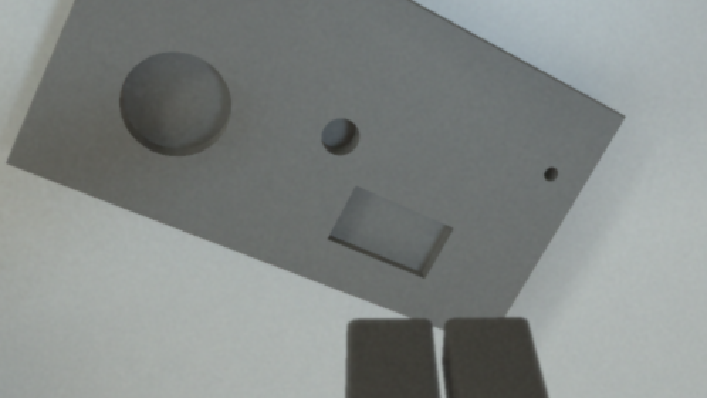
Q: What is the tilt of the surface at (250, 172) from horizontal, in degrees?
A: 0 deg
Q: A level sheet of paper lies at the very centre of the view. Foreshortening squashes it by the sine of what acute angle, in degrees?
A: 67 deg
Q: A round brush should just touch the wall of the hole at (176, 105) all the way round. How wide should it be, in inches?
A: 1 inch
